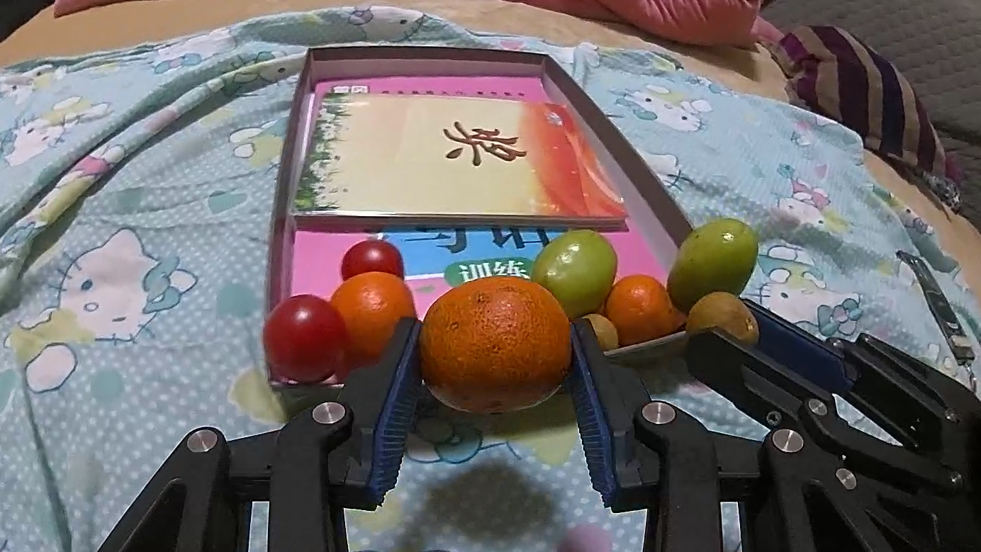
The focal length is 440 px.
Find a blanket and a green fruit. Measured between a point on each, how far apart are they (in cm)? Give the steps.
Blanket: pixel (481, 526), depth ≈ 13.4 cm
Green fruit: pixel (576, 268), depth ≈ 19.7 cm
Gap in the image plane ≈ 10.2 cm
Depth gap = 19.7 - 13.4 = 6.3 cm
Straight-line distance = √(gap in the image plane² + depth gap²) = √(10.2² + 6.3²) = 12.0 cm
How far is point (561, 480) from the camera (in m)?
0.155
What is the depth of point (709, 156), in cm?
38.1
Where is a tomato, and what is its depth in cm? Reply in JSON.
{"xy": [304, 331], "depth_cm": 13.2}
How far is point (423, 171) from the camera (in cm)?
26.8
